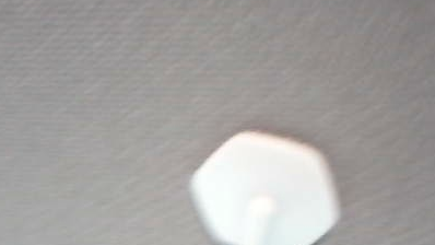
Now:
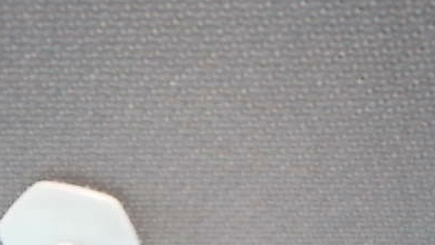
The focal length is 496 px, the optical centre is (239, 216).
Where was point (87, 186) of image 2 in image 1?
[290, 138]
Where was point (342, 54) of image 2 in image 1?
out of view
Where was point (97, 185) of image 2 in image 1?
[301, 137]
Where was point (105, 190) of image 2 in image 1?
[308, 143]
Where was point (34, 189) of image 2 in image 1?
[233, 143]
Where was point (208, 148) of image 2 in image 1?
[434, 95]
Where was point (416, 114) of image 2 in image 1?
out of view
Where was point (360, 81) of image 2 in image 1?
out of view
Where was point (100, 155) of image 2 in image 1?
[307, 104]
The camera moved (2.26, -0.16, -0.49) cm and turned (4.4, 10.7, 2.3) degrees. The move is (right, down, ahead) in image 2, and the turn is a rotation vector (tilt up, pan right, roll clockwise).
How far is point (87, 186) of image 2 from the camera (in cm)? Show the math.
In image 1: (290, 138)
Lens distortion: small
With the camera's turn undone = (290, 138) rotated by (-4.4, -10.7, -2.3) degrees = (195, 177)
Disparity in x = 195 - 87 = 108 px
Pixels from centre = 195 - 239 = -44 px
Depth = (focal length × move right - pixels from centre × move ahead) / disparity = (496 × 2.26 - (-44) × (-0.49)) / 108 = (1120.96 - 21.56) / 108 = 1099.4 / 108 = 10.2 cm
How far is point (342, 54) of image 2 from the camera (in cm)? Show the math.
In image 1: out of view, so can't triangulate
Estimated depth ≈ 8.8 cm
